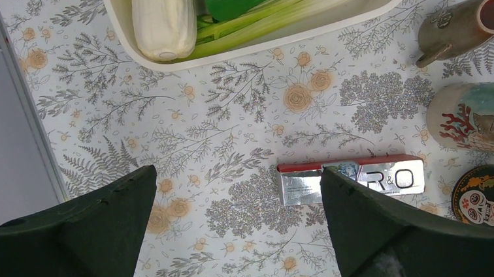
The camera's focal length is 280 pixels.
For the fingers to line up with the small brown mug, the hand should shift 25.6 centimetres right.
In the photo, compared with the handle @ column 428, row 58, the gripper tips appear lower.
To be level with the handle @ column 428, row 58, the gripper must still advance 22.3 centimetres.
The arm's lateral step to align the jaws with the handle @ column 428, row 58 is 24.3 centimetres right.
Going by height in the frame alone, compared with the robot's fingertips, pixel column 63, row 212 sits lower.
